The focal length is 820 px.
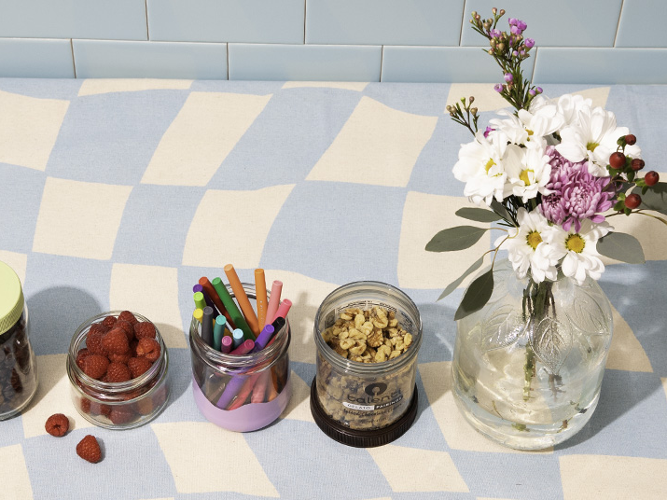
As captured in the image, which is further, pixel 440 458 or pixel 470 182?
pixel 440 458

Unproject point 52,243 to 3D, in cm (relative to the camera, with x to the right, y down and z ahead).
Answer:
(-37, -1, 107)

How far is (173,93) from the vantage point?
125 cm

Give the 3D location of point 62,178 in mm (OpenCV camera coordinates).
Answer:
(-378, -100, 1136)

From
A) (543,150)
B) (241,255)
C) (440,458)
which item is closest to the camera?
(543,150)

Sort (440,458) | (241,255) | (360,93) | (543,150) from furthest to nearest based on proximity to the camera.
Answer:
(360,93) → (241,255) → (440,458) → (543,150)

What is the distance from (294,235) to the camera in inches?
42.9

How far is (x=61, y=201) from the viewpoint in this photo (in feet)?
3.64

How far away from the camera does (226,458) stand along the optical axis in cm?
88

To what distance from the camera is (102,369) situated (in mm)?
852

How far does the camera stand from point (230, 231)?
1.09 metres

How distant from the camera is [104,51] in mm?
1243

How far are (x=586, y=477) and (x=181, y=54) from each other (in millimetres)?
824

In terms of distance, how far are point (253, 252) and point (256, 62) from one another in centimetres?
35

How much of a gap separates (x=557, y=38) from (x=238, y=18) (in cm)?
48

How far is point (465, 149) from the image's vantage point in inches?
27.2

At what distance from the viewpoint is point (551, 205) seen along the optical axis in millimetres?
680

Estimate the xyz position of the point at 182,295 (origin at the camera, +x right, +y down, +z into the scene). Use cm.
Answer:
(-19, 6, 103)

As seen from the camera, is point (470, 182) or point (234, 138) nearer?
point (470, 182)

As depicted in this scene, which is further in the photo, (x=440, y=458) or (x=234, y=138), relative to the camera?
(x=234, y=138)

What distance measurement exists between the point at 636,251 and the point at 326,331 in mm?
331

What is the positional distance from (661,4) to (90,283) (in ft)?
2.97

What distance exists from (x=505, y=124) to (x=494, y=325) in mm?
275
